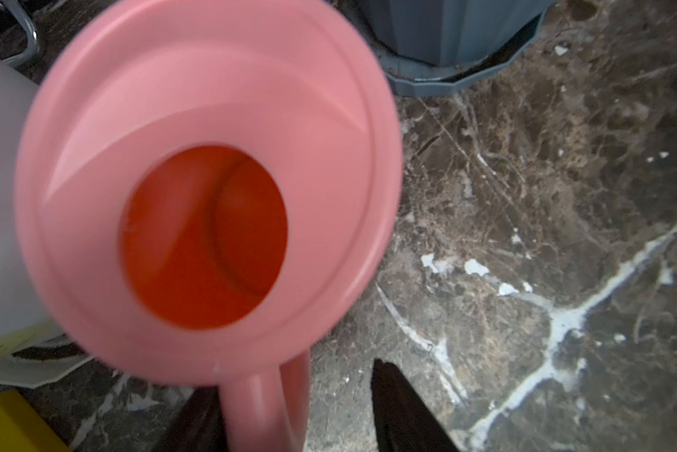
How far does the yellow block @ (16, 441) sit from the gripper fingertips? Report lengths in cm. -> About 19 cm.
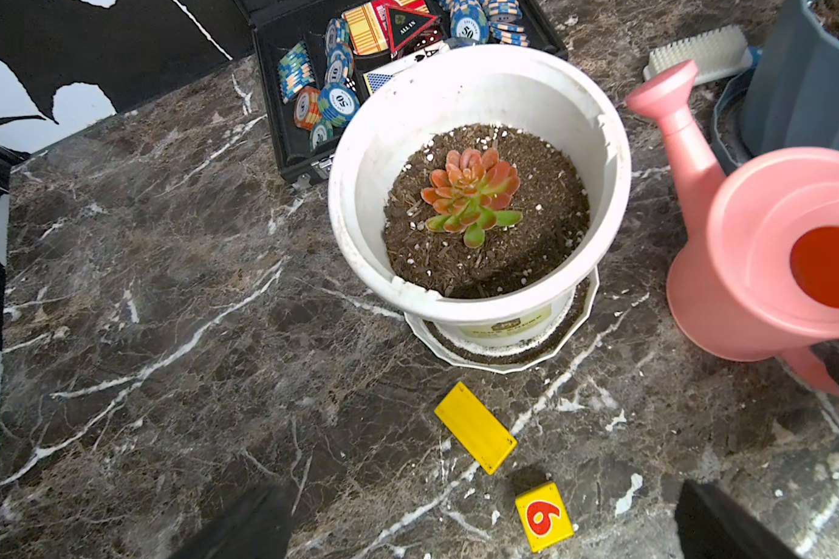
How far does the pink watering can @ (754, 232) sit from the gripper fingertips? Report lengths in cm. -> About 20 cm.
